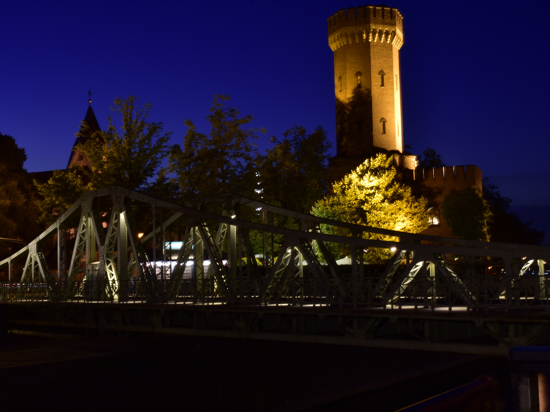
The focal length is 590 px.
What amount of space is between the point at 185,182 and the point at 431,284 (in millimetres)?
19938

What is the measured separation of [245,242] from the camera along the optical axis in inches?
886

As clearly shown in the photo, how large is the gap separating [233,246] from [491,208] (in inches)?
2095

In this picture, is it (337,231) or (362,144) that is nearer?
(337,231)

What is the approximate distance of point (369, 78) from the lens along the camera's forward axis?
183 feet

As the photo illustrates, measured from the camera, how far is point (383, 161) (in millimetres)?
43737

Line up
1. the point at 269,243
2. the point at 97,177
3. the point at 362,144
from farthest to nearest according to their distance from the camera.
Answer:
the point at 362,144 → the point at 269,243 → the point at 97,177

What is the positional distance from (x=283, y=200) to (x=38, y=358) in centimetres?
2351

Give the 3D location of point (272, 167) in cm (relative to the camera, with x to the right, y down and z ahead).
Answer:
(-19, -250, 3853)

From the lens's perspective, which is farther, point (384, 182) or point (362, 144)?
point (362, 144)

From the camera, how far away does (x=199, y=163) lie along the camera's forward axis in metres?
33.7

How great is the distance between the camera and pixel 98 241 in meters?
25.6

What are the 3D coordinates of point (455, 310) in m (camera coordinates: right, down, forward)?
(4.83, 2.79, 15.89)

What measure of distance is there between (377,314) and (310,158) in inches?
999

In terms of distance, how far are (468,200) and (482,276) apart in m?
35.6

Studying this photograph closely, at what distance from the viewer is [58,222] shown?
29932 millimetres

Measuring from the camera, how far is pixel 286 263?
862 inches

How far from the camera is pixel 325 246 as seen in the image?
68.4 ft

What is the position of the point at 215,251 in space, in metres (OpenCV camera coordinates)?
(-2.42, 1.86, 23.92)

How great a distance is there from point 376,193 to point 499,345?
2760cm

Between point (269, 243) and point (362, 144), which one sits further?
point (362, 144)

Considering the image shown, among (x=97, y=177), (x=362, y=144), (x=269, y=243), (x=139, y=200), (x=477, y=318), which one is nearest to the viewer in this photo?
(x=477, y=318)

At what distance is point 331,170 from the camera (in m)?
55.1
